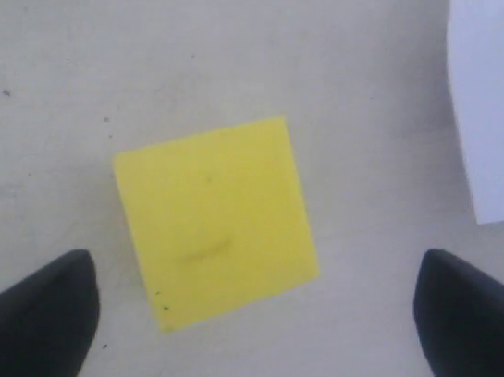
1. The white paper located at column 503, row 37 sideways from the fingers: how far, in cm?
11.8 centimeters to the right.
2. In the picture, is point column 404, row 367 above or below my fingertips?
Below.
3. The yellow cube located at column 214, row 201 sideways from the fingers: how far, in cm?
1.4 centimeters to the left.
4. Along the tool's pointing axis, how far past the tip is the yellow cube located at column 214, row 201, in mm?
Approximately 34 millimeters.
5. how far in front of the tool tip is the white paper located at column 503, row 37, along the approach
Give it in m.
Approximately 0.120 meters.
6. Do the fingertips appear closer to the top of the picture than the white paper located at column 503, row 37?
No.
